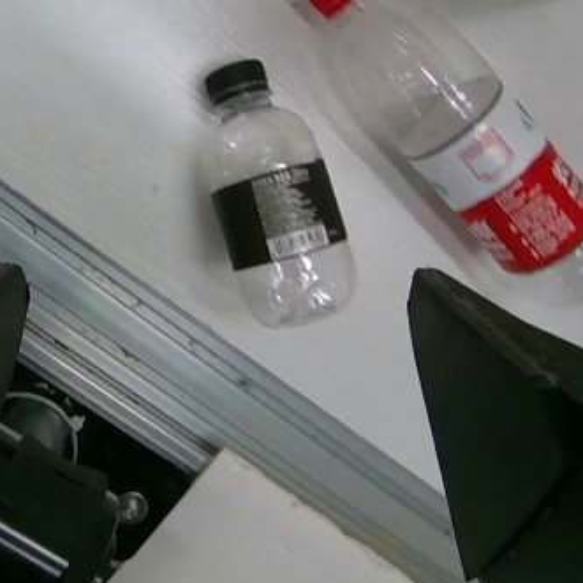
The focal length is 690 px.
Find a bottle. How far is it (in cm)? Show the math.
Position in the image: (265, 169)
Endpoints: (231, 64), (311, 319)
Size in the image = sqrt((311 - 231)^2 + (319 - 64)^2) = 267 px
Real size ≈ 13.4 cm
Distance = focal length * real size / size in the image = 690 * 13.4 / 267 = 34.6 cm
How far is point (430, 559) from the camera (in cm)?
45.0
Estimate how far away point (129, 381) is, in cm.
40.1
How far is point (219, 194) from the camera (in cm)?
34.7
